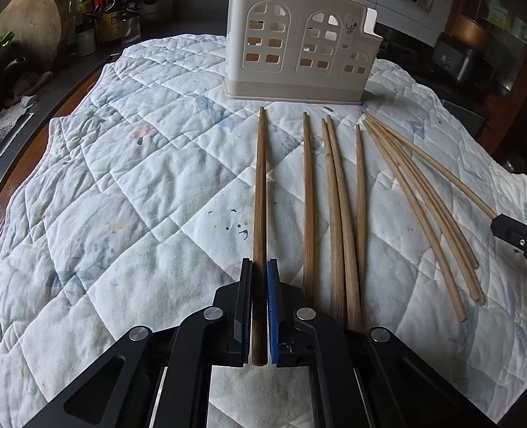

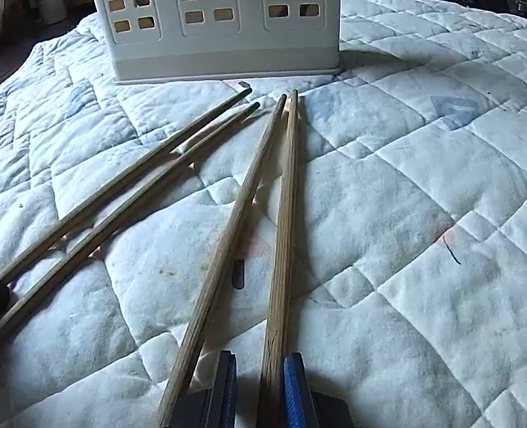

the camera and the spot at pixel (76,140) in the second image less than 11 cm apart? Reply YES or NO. NO
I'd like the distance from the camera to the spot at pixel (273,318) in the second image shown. approximately 13.6 cm
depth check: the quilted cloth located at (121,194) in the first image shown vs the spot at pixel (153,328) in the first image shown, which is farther the quilted cloth located at (121,194) in the first image shown
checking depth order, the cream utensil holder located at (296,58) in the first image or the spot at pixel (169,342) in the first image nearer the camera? the spot at pixel (169,342) in the first image
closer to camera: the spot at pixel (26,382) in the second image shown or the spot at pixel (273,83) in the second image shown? the spot at pixel (26,382) in the second image shown
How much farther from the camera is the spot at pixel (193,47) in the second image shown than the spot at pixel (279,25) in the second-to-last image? 9.7 cm
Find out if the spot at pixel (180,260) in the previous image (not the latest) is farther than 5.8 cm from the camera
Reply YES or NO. YES
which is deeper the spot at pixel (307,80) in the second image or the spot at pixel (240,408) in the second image the spot at pixel (307,80) in the second image
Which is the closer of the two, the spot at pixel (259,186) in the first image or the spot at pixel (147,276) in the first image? the spot at pixel (147,276) in the first image
